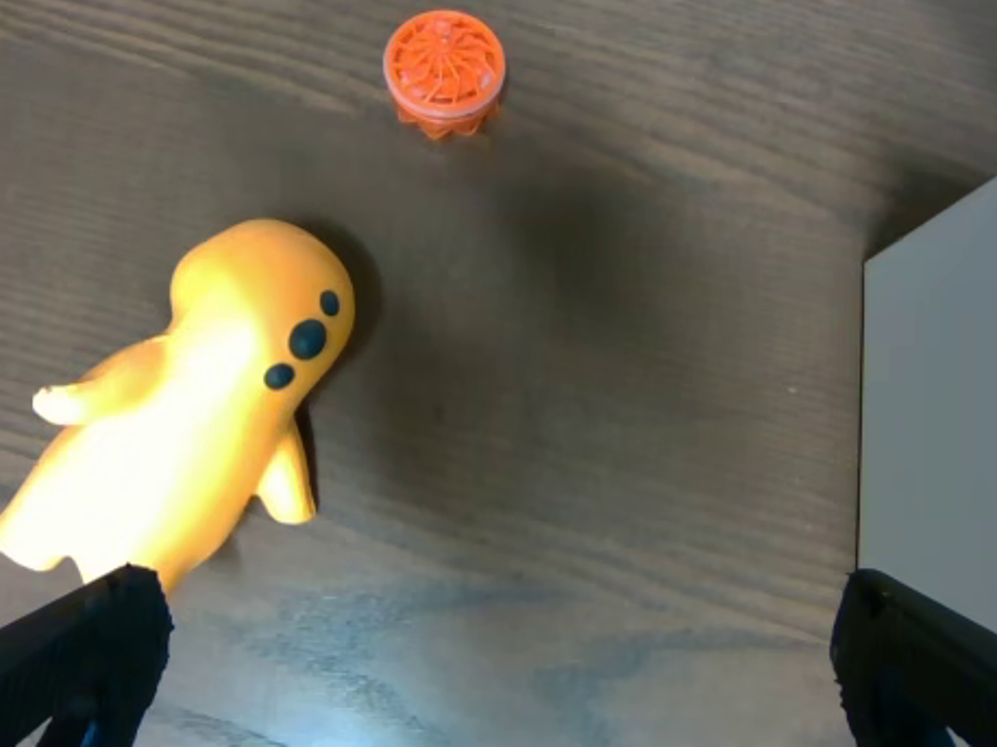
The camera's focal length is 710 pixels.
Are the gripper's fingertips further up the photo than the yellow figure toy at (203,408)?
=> Nope.
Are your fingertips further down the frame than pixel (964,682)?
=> Nope.
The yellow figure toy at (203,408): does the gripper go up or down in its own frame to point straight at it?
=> It's down.
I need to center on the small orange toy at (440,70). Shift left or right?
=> Left for the small orange toy at (440,70).
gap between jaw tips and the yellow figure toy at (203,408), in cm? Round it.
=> My estimate: 15 centimeters.
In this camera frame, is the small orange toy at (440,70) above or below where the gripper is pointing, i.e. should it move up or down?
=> Shift up.
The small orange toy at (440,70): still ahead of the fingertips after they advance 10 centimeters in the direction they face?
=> yep
